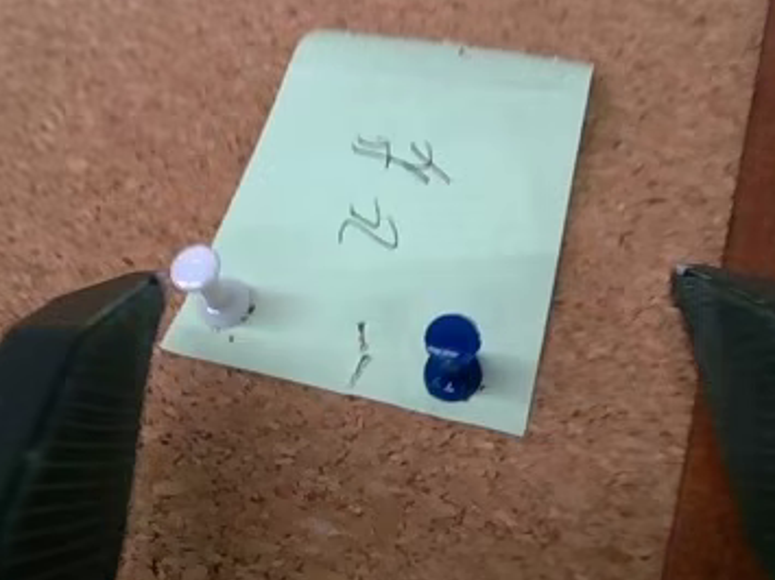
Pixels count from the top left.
Q1. Checking: how far is the white pushpin at x=201, y=282 from the green note at x=420, y=214? Report lengths in inches. Digits only.
A1. 1.4

Q2. I'm curious how wide the green note at x=420, y=214 is. Report lengths in inches. Digits only.
A2. 2.0

Q3. please estimate depth for the white pushpin at x=201, y=282
Report lengths in inches. Digits only.
A3. 4.4

Q4. From the camera, how far is the blue pushpin at x=452, y=358? Report lengths in inches. Digits only.
A4. 4.1

